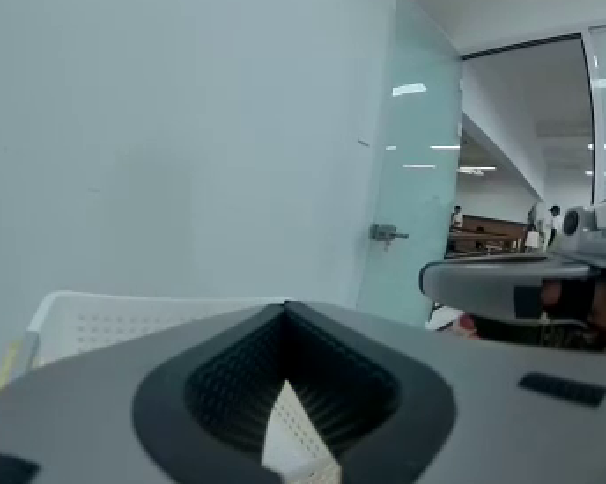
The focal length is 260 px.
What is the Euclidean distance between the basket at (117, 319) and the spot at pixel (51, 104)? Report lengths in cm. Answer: Straight line: 64.0 cm.
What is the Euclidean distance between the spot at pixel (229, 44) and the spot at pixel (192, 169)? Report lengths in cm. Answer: Straight line: 44.3 cm.
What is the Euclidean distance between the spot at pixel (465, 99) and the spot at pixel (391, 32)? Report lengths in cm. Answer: Straight line: 146.4 cm.
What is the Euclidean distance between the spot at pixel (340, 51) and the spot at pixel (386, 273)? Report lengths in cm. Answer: Straight line: 113.8 cm.
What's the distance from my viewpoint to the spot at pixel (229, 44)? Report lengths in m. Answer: Roughly 0.691 m.
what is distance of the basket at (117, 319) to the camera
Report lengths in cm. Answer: The basket at (117, 319) sits about 28.7 cm away.
